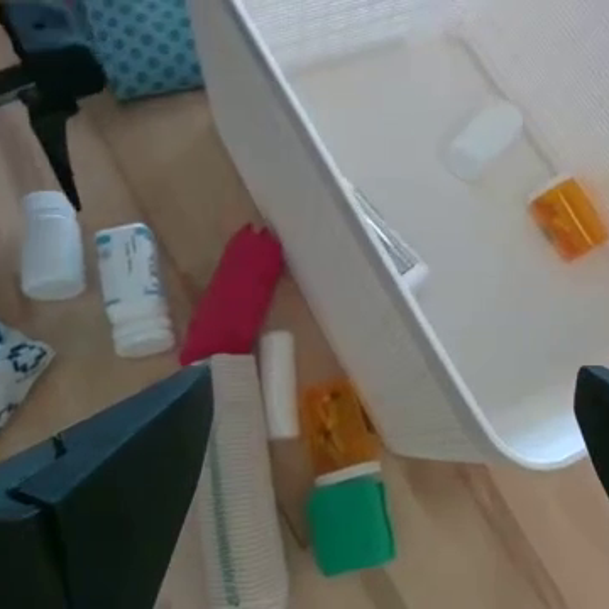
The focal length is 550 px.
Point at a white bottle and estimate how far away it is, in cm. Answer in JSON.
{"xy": [136, 307], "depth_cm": 36.6}
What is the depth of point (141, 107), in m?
0.47
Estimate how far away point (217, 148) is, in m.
0.47
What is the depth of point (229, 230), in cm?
44.6
